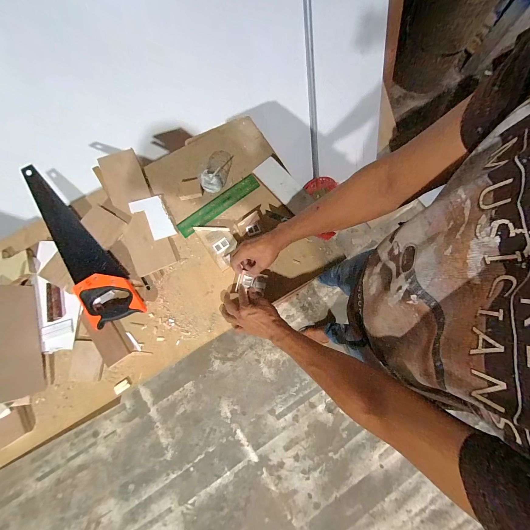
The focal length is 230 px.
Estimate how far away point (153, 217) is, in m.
0.642
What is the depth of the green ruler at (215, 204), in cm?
67.3
